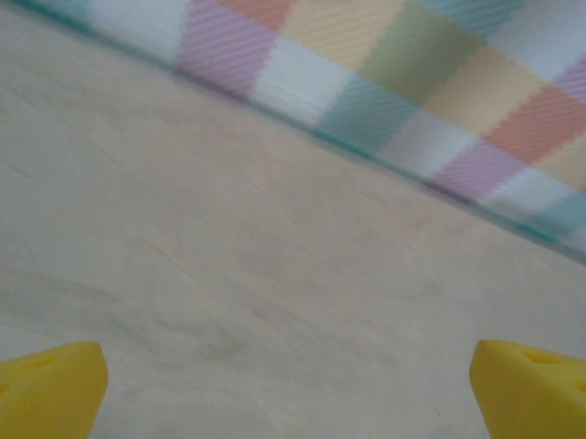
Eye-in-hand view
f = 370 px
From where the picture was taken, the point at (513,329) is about 42.9 centimeters away.
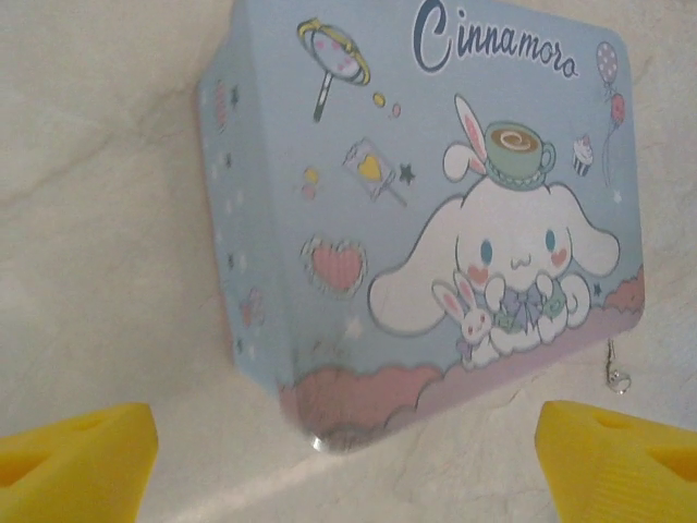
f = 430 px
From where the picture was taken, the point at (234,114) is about 12.0 centimeters away.
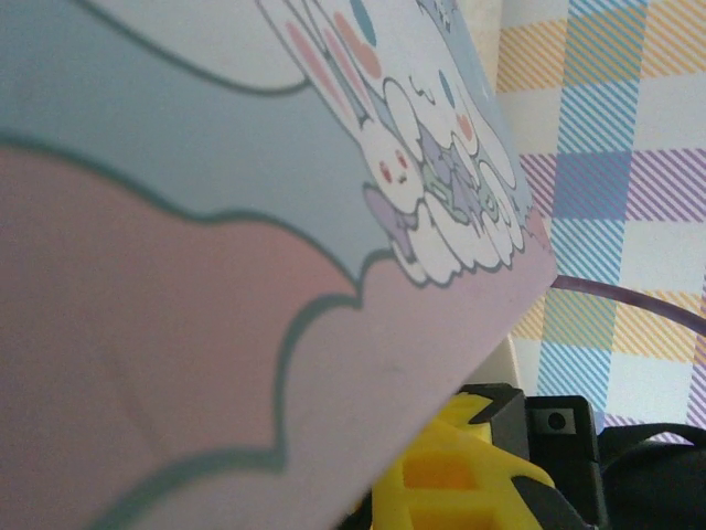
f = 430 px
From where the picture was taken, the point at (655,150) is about 53.6 centimeters away.
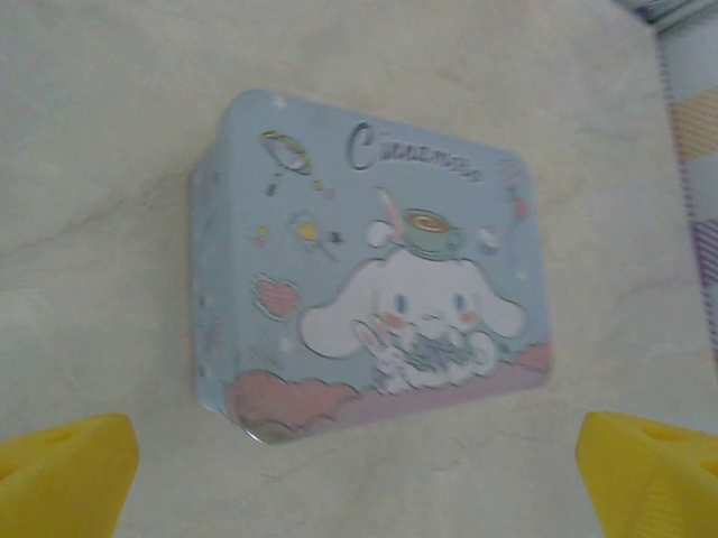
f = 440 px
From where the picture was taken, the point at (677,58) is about 62.6 centimeters away.
